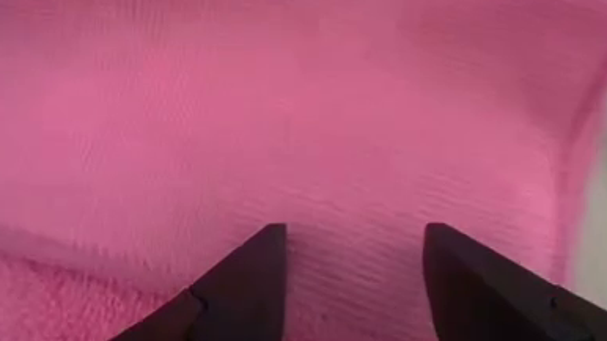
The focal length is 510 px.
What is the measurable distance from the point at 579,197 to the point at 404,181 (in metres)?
0.043

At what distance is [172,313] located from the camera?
0.068m

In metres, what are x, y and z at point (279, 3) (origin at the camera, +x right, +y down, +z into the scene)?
(-0.006, -0.044, 0.135)

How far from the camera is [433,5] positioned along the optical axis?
13.0cm

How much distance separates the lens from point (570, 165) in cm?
12.4

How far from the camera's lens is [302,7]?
13.4 centimetres

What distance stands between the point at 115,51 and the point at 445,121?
8.8 centimetres

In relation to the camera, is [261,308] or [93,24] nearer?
[261,308]

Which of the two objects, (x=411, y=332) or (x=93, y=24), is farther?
(x=93, y=24)

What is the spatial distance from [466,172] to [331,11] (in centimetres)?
5.4

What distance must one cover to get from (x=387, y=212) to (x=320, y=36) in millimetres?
50

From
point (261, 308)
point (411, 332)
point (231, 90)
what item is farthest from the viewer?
point (231, 90)

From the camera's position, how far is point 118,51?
13.5cm

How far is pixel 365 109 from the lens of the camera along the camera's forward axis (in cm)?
12.8

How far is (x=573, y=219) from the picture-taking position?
0.120m

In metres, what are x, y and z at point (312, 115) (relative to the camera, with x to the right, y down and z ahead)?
(0.002, -0.014, 0.128)

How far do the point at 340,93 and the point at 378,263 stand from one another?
44 millimetres

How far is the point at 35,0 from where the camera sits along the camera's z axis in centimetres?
13.5

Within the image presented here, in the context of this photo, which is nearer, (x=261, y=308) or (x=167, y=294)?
(x=261, y=308)

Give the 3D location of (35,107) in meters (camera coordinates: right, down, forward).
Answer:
(-0.068, -0.016, 0.130)

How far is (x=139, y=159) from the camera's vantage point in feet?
0.410

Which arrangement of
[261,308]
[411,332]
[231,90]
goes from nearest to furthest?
[261,308]
[411,332]
[231,90]

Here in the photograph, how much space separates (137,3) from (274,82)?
0.141 feet
